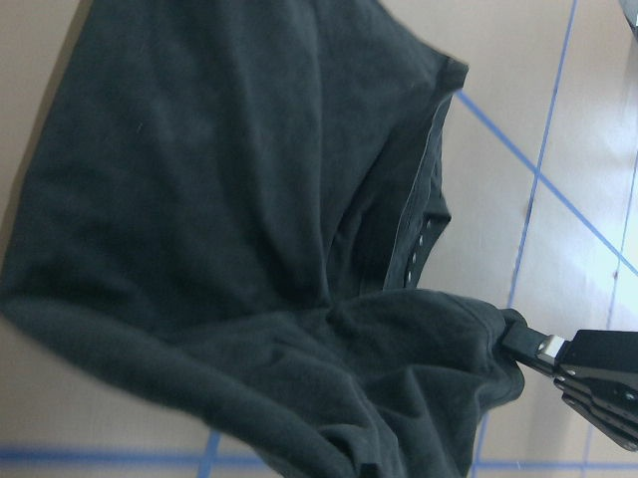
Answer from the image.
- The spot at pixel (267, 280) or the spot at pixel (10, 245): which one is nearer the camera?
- the spot at pixel (10, 245)
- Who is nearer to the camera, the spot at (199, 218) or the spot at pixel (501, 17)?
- the spot at (199, 218)
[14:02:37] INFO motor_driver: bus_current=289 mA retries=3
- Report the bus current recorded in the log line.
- The bus current recorded is 289 mA.
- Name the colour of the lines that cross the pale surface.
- Blue
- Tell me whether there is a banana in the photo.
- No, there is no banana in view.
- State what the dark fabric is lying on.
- A pale surface with blue lines
